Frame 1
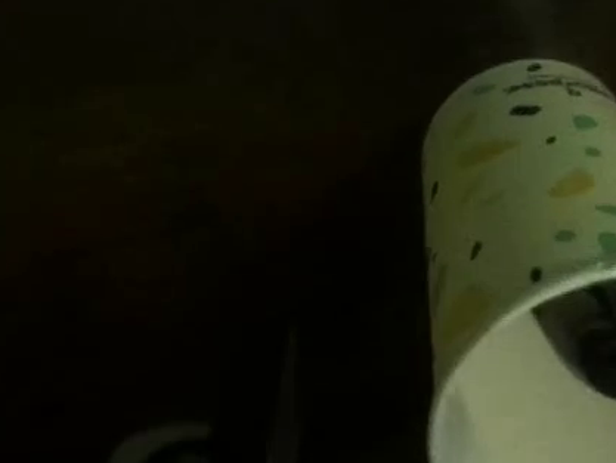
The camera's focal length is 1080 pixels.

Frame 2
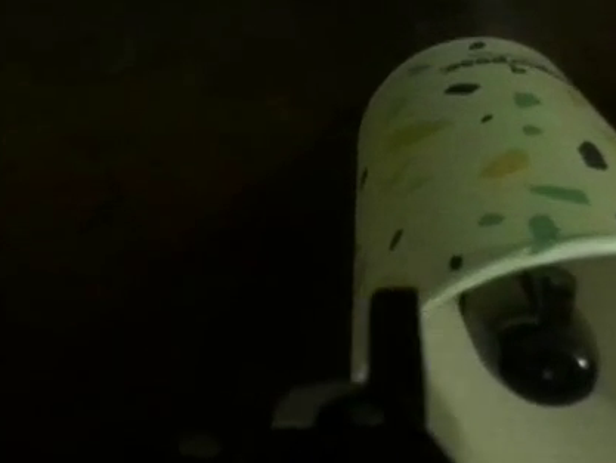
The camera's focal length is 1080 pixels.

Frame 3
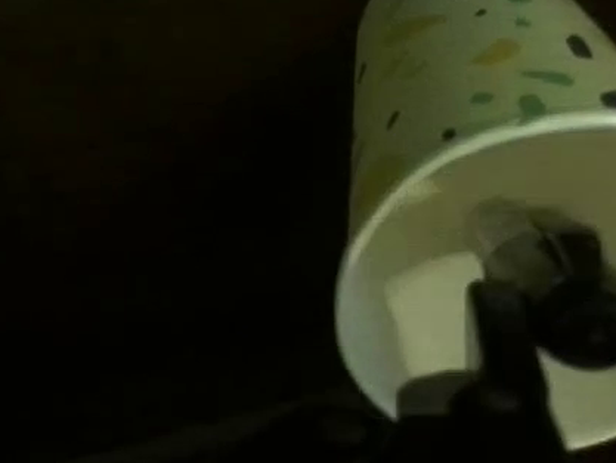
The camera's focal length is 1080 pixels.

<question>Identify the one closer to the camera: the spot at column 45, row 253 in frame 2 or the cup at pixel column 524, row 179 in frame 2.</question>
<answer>The cup at pixel column 524, row 179 in frame 2</answer>
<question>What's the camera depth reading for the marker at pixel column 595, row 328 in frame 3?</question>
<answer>15.9 cm</answer>
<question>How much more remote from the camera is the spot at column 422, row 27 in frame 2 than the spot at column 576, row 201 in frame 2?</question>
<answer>8.1 cm</answer>
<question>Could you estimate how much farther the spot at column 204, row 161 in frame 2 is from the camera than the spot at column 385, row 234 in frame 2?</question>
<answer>7.4 cm</answer>
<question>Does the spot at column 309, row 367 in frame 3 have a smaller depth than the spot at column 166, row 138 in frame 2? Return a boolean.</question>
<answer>False</answer>
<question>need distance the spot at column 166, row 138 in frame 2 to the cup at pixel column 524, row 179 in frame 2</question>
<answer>11.3 cm</answer>
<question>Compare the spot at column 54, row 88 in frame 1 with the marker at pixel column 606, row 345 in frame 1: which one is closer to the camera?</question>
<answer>The marker at pixel column 606, row 345 in frame 1</answer>
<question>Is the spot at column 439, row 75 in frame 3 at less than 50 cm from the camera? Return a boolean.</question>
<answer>True</answer>
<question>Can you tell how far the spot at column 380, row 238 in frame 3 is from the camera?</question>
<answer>20.4 cm</answer>
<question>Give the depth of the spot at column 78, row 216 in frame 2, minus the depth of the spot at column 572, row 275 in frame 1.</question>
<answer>9.1 cm</answer>
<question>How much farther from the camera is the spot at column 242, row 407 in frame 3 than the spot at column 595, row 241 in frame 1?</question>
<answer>16.5 cm</answer>
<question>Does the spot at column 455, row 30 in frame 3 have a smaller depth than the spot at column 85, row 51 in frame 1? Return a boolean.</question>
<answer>True</answer>
